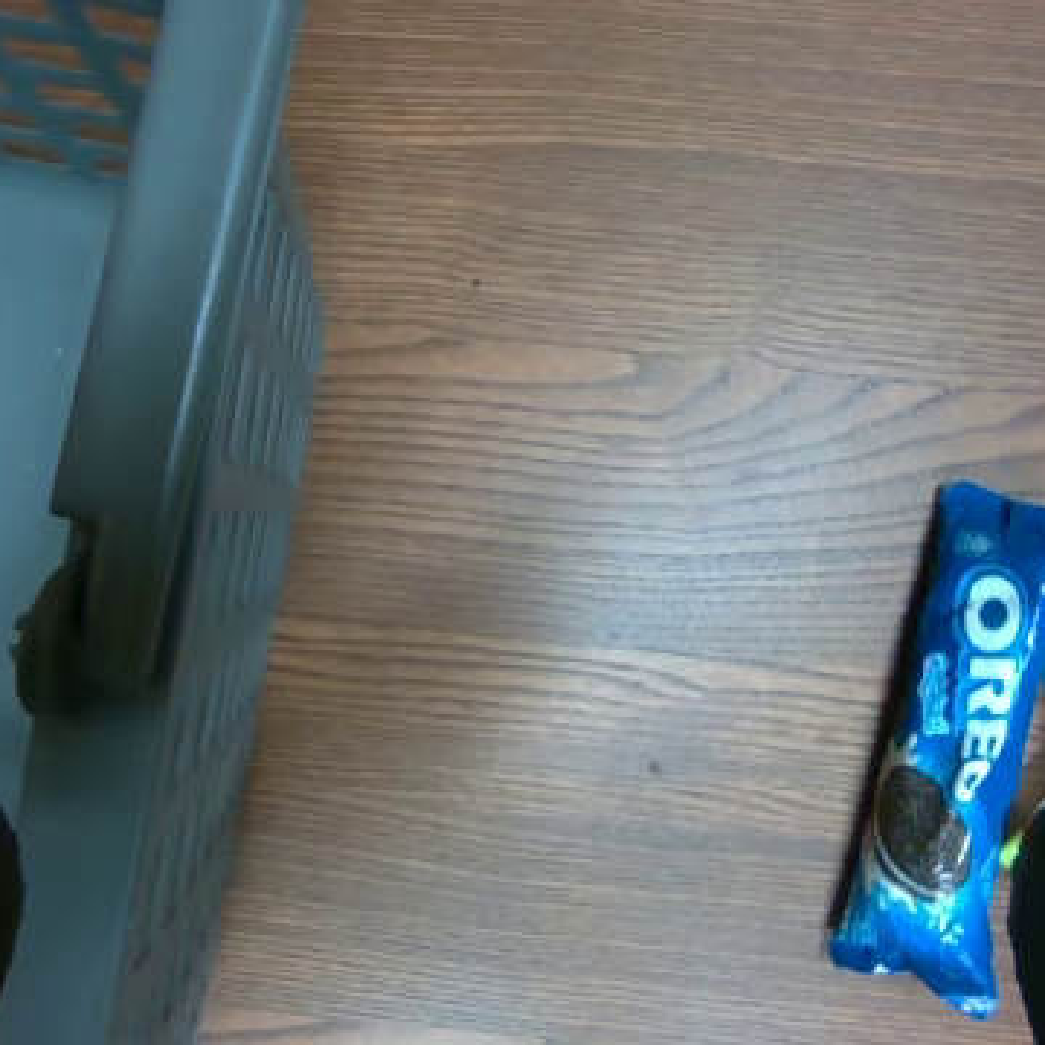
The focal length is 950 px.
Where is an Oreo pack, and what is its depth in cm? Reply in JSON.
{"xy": [1017, 550], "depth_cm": 36.4}
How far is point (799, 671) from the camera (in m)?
0.392
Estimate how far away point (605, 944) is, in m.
0.387
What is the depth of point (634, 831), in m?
0.388
